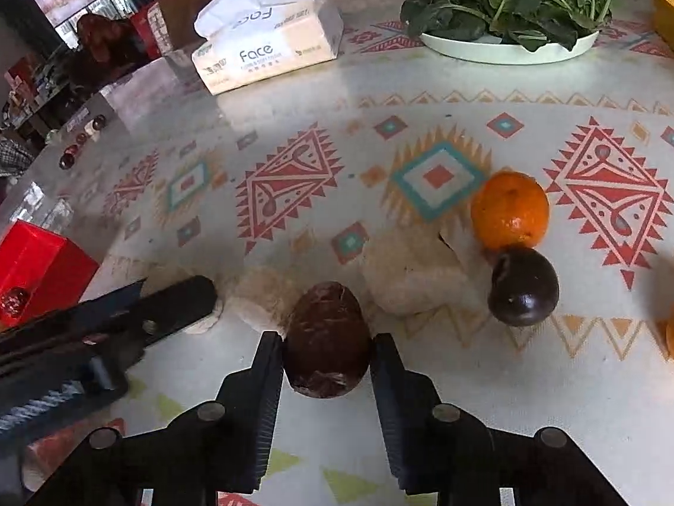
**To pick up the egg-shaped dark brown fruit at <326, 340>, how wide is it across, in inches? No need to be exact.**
Roughly 1 in

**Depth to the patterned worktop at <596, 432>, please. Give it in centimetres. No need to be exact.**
Roughly 8 cm

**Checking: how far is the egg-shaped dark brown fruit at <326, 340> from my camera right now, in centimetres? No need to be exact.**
Roughly 11 cm

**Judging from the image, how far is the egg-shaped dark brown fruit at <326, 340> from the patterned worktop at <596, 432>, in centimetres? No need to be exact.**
Roughly 10 cm

